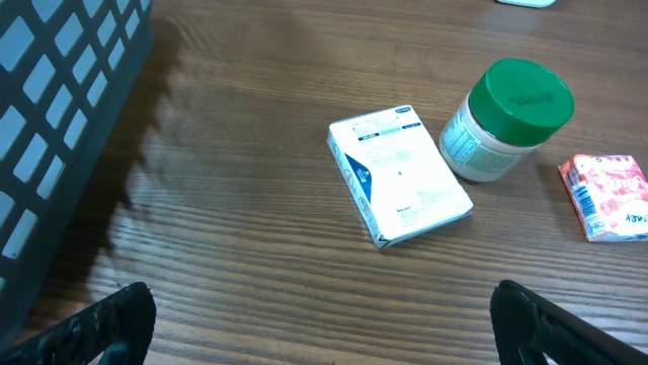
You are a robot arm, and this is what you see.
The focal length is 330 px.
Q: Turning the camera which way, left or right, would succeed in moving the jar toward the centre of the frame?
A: right
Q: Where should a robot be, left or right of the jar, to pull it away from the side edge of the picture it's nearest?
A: left
